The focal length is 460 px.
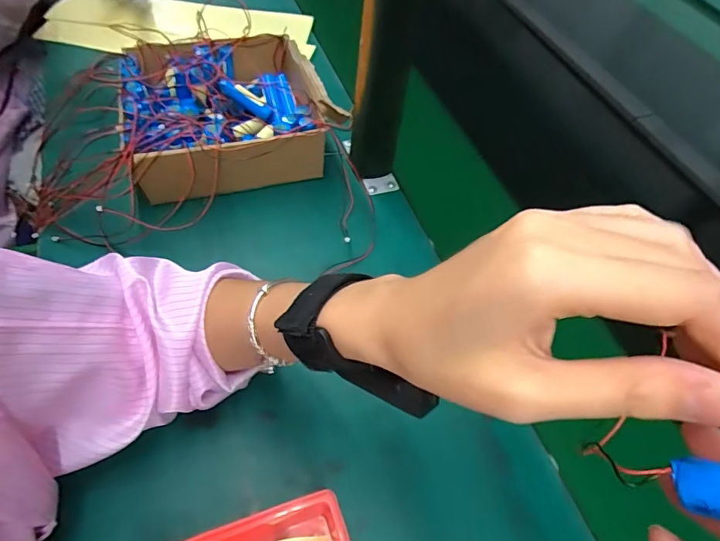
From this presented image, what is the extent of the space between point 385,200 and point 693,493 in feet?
1.438

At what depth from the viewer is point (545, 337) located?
154 millimetres

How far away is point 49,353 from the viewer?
0.816 ft

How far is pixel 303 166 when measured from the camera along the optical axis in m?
0.529

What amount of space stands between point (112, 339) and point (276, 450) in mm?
165

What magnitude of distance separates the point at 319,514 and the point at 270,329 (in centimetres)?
15.8

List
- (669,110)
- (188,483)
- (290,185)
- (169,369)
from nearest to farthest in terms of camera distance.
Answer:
(169,369) → (188,483) → (290,185) → (669,110)

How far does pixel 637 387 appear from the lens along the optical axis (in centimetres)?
13.9

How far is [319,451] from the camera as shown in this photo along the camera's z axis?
0.378m

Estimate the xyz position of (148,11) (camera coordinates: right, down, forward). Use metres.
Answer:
(-0.344, -0.421, 0.746)

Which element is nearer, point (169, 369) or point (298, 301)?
point (298, 301)

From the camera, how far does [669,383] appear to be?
134 millimetres

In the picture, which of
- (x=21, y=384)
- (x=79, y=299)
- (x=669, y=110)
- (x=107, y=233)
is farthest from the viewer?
(x=669, y=110)

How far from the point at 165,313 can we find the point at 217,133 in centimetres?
24.0

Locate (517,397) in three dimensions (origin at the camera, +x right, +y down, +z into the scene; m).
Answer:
(0.053, 0.043, 0.154)

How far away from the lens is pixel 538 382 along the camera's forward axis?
5.97 inches

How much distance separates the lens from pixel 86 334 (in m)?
0.266

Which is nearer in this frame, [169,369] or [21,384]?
[21,384]

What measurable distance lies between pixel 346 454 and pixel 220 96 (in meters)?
0.430

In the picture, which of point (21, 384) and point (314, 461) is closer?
point (21, 384)

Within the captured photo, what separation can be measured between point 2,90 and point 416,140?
0.603 meters

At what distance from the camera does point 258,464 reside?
1.215ft

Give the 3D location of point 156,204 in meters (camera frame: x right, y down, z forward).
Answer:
(-0.220, -0.071, 0.496)
